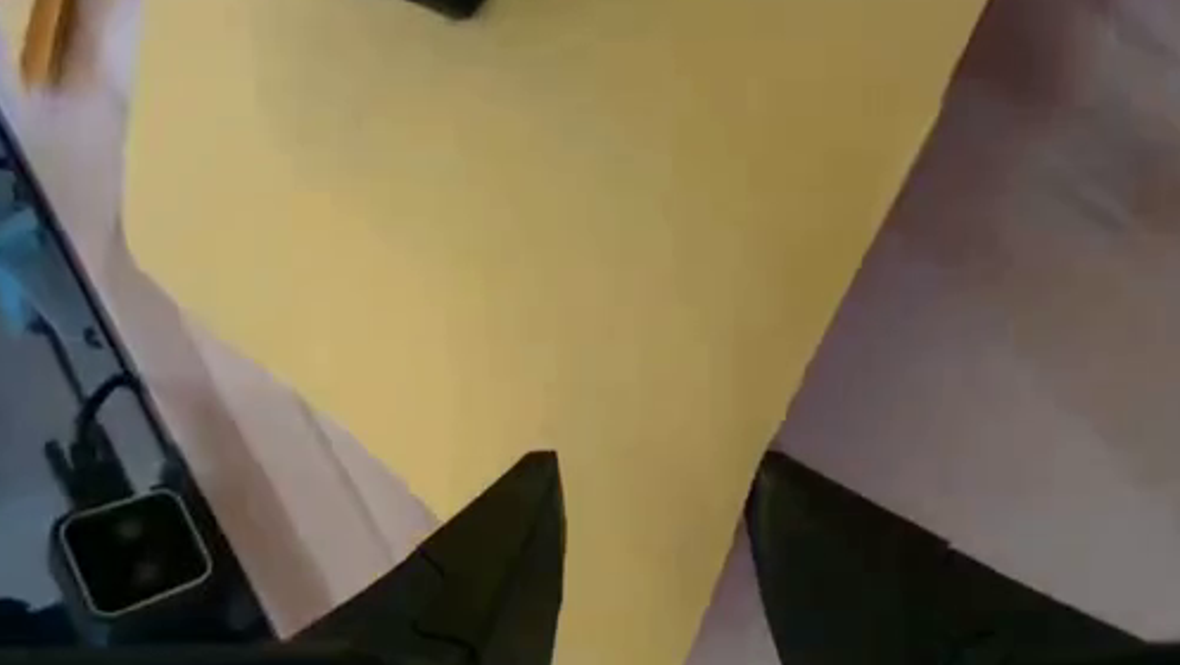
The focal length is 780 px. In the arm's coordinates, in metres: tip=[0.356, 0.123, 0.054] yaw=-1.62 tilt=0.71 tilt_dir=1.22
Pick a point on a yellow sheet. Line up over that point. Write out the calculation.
Yellow sheet: at (514, 219)
Going straight down, the gripper lands at: (833, 418)
Error right in the image: about -0.082 m
Error up in the image: about 0.038 m
Image right, in the arm's axes = (cos(yaw), sin(yaw)) = (cos(-1.62), sin(-1.62)) = (-0.049, -0.999)
Image up, in the arm's axes = (-sin(yaw), cos(yaw)) = (0.999, -0.049)
Move = error right * image right + error up * image up = -0.082 * (-0.049, -0.999) + 0.038 * (0.999, -0.049) = (0.042, 0.080) m
New position = tip + move = (0.356, 0.123) + (0.042, 0.080) = (0.398, 0.203) m
Distance to move = sqrt(0.042^2 + 0.080^2) = 0.090 m
Lined up before moving (within 0.02 m)? 0.090 >= 0.02, so no
